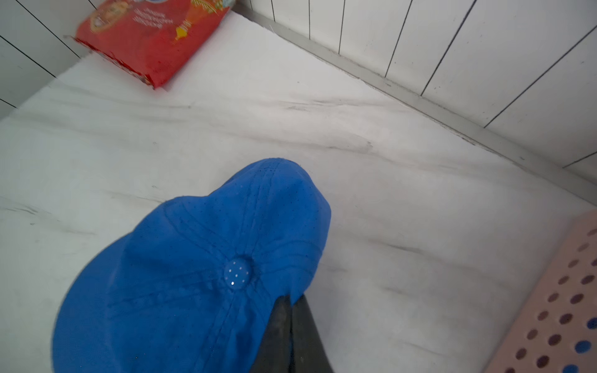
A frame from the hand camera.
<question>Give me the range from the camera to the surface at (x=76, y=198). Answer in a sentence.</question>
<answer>Looking through the camera, the surface at (x=76, y=198) is about 10.5 in away.</answer>
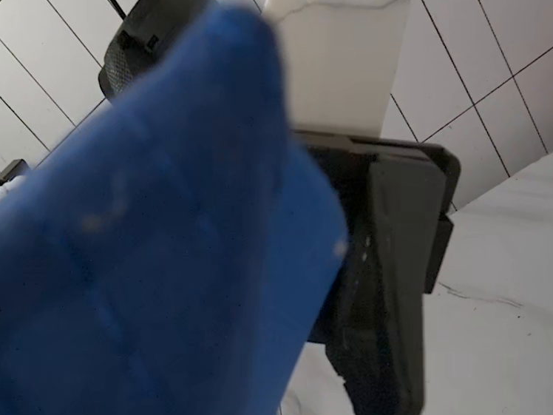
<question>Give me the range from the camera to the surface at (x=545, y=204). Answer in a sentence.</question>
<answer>Looking through the camera, the surface at (x=545, y=204) is about 27.3 in away.</answer>
